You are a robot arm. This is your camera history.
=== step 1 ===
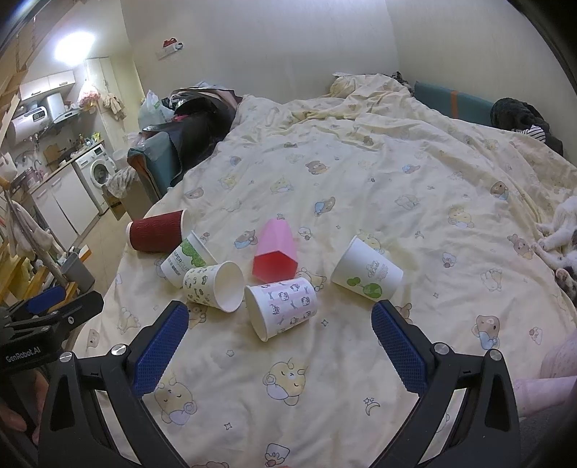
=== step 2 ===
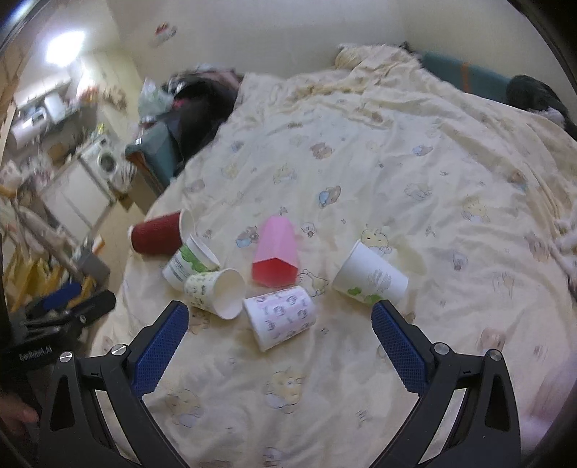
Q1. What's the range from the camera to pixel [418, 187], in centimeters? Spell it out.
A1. Thirty-six centimetres

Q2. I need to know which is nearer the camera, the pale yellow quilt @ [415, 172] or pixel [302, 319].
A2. Pixel [302, 319]

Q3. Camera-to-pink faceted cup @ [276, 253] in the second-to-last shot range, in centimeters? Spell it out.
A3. Thirty centimetres

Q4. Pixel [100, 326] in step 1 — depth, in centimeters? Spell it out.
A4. Twenty-five centimetres

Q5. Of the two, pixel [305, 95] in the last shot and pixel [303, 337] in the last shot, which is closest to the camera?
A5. Pixel [303, 337] in the last shot

